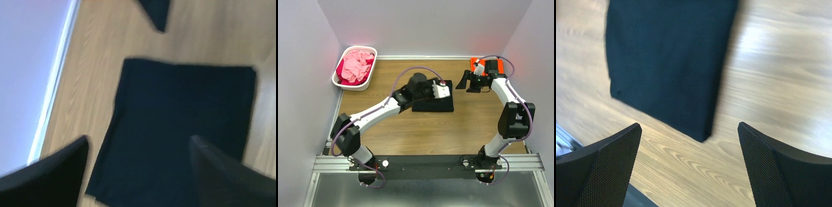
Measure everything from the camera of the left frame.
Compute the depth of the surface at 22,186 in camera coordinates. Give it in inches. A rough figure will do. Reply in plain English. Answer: Looking through the camera, the surface at 22,186 is about 3 inches away.
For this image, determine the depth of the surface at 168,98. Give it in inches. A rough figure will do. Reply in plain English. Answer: The camera is separated from the surface at 168,98 by 15 inches.
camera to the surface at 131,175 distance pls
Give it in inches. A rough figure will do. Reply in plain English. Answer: The camera's distance to the surface at 131,175 comes out to 16 inches.
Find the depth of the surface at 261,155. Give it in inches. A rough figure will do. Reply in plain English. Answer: The camera's distance to the surface at 261,155 comes out to 12 inches.
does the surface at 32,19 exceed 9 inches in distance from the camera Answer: yep
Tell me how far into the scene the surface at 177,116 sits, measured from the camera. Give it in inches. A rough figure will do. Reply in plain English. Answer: Judging by eye, the surface at 177,116 is 14 inches from the camera.
